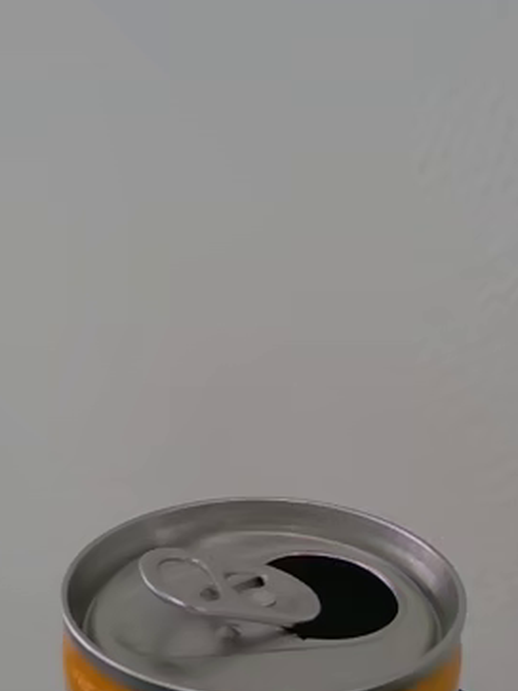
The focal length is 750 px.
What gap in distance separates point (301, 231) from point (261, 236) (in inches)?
0.43

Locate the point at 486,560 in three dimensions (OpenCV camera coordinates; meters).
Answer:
(0.054, 0.051, 0.172)

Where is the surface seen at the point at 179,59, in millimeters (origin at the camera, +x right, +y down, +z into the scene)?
(-19, -69, 192)

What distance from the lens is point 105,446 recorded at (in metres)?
0.225

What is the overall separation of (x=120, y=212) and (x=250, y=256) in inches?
1.63

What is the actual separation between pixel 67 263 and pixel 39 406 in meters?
0.048

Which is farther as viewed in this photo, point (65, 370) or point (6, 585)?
point (6, 585)

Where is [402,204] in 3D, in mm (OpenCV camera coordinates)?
(32, -30, 170)

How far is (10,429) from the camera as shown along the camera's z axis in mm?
244

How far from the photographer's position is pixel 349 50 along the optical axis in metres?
0.171

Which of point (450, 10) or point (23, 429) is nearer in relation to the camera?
point (450, 10)

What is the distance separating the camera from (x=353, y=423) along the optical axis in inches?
7.23

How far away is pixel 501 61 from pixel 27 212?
0.135m

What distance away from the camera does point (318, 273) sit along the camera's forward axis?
182 mm

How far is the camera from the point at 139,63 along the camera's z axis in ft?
0.648

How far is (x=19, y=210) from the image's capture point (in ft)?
0.739

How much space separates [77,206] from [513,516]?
142 mm

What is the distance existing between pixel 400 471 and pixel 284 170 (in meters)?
0.077

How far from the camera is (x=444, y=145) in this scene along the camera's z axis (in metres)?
0.164

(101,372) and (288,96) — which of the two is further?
(101,372)

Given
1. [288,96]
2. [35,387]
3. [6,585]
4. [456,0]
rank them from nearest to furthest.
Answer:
[456,0] < [288,96] < [35,387] < [6,585]

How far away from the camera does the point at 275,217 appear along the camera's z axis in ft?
0.609

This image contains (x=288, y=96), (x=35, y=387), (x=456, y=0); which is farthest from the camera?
(x=35, y=387)
